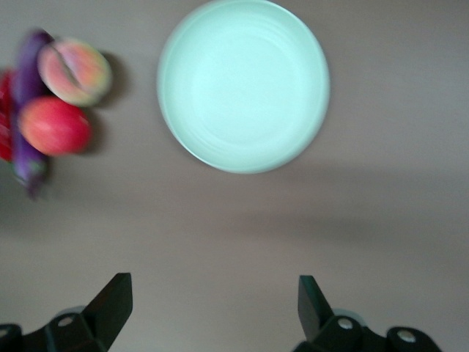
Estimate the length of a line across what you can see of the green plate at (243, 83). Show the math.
Real span ≈ 23.6 cm
Edge pixels: (157, 86), (330, 86)
Span in pixels = 330 − 157 = 173 px
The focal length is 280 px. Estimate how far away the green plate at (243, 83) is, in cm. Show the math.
Distance from the camera = focal length × real span ÷ span in pixels = 280 × 23.6 ÷ 173 = 38.2 cm
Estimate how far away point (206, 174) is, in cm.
43.6
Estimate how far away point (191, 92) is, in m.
0.405
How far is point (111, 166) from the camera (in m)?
0.445
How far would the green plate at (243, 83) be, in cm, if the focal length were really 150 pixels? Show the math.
Distance from the camera = focal length × real span ÷ span in pixels = 150 × 23.6 ÷ 173 = 20.5 cm
